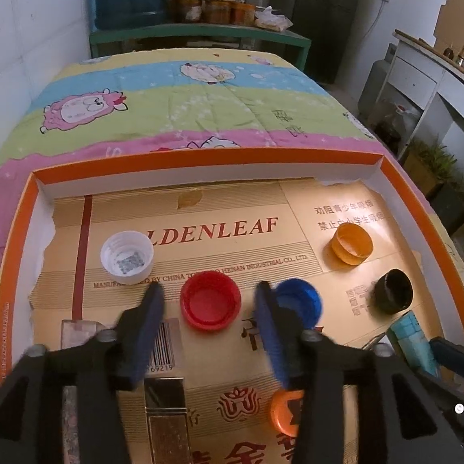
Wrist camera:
To tow the black cap at <394, 290> farther from the red cap at <210, 299>, which way should the robot drag it, right or left? Right.
To pan the camera from the black cap at <394, 290> toward the blue cap at <301, 298>, which way should it not turn, right or left? Right.
Suppose a tracker confused the two and placed the orange cap at <351, 243> at the red cap at <210, 299>'s location. In the image, is its error toward the left or right? Left.
